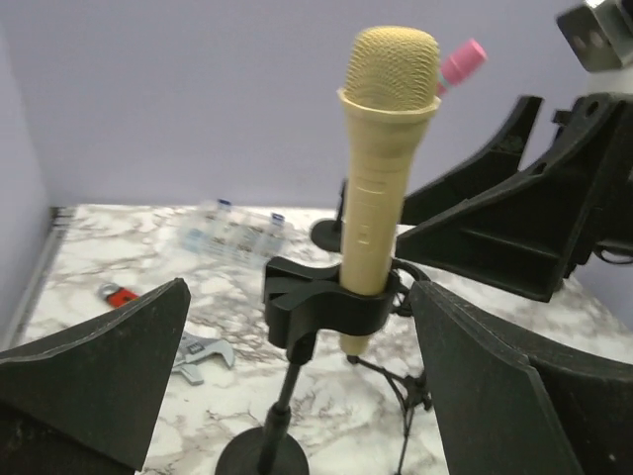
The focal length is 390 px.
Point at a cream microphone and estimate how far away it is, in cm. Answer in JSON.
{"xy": [390, 101], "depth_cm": 18.1}
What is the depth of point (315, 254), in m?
0.809
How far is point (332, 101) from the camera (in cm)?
80.3
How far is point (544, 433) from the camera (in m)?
0.064
